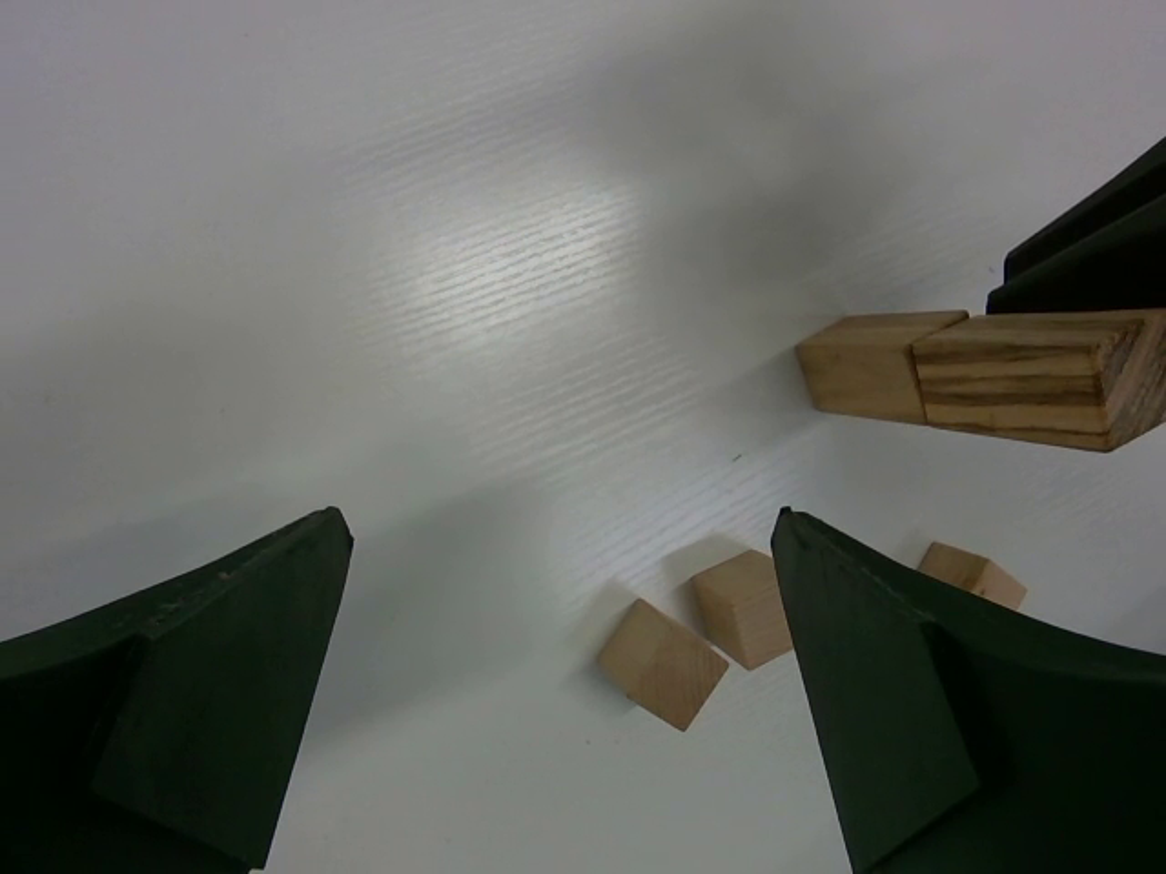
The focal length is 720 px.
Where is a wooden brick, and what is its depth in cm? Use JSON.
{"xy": [665, 669], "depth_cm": 24.6}
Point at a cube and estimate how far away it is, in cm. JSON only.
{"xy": [970, 572], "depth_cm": 29.8}
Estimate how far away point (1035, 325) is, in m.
0.200
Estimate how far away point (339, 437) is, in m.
0.227
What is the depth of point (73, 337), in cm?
19.9
